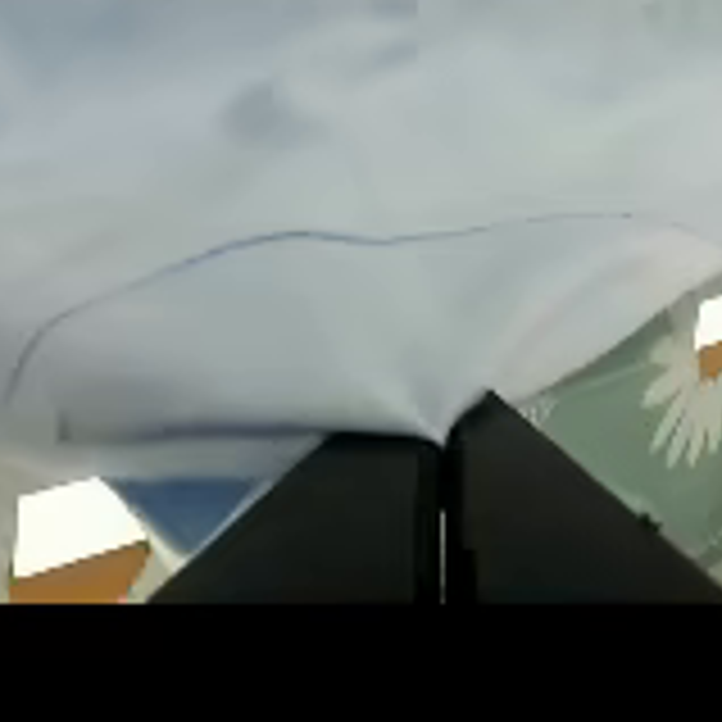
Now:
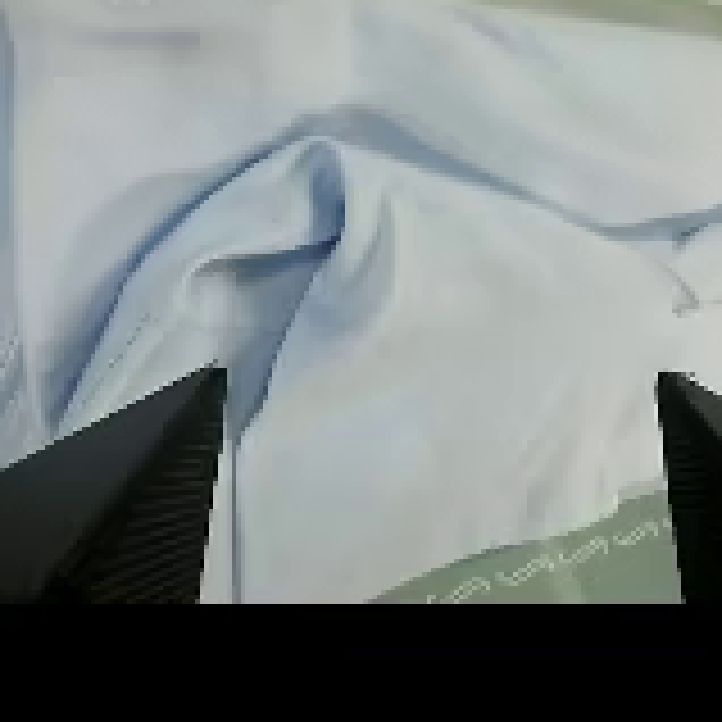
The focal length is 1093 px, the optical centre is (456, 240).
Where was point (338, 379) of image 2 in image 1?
out of view
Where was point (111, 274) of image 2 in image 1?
out of view
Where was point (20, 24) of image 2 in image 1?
out of view
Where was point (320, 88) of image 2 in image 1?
out of view
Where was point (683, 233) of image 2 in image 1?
out of view
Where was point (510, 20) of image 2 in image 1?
out of view
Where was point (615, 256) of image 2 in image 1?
out of view
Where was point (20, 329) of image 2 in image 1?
out of view
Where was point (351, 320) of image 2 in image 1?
out of view
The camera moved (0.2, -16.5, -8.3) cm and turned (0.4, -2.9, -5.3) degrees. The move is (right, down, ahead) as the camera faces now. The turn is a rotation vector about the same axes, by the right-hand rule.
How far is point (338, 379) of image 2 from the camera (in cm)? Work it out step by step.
In image 1: out of view, so can't triangulate
Depth by eye ≈ 32.0 cm
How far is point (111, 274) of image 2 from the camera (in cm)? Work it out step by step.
In image 1: out of view, so can't triangulate
Depth by eye ≈ 25.8 cm
